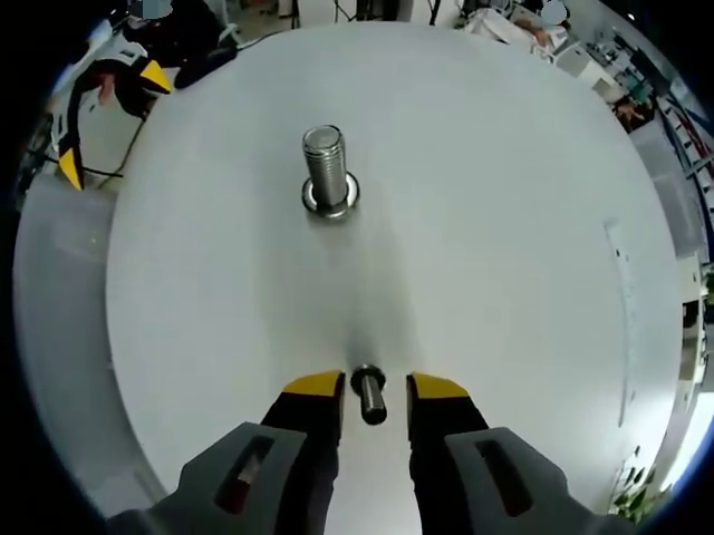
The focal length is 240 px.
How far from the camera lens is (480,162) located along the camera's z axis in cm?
17.1

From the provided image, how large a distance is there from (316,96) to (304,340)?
21.6 cm

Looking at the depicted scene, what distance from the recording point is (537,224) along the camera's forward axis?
163 millimetres

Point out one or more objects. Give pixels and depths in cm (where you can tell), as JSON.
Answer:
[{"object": "large bolt", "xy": [328, 168], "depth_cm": 10.3}, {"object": "wider silver ring", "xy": [333, 200]}, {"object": "small bolt", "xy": [368, 394]}]

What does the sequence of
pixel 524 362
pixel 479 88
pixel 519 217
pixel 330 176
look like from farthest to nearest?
1. pixel 479 88
2. pixel 519 217
3. pixel 524 362
4. pixel 330 176

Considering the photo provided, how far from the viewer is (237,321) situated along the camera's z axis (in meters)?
0.139

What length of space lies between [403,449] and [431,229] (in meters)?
0.154

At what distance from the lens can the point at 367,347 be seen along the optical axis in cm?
14.0

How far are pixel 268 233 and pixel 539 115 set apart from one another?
0.355 m

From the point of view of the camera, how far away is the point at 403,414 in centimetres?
13.2

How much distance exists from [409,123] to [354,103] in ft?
0.183

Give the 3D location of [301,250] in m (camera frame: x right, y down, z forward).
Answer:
(-0.041, -0.015, 0.150)

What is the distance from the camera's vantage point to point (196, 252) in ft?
0.482

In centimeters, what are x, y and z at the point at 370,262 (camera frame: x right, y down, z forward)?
(0.4, -0.7, 15.0)

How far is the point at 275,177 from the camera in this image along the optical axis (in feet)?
0.524

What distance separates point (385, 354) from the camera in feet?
0.458

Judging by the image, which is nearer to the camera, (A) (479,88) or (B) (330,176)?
(B) (330,176)

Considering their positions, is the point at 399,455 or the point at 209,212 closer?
the point at 399,455
